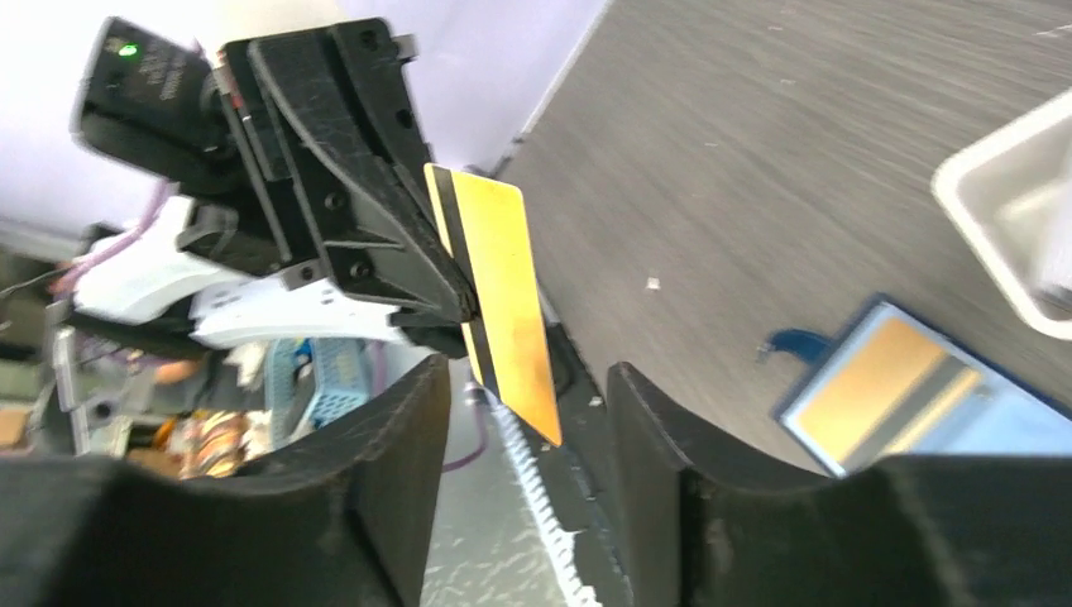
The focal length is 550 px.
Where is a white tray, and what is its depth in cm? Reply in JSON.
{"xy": [999, 182], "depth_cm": 26.9}
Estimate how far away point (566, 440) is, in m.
0.513
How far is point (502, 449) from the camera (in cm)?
57.8
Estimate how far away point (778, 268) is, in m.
0.391
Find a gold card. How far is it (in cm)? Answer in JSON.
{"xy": [478, 205], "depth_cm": 15.8}
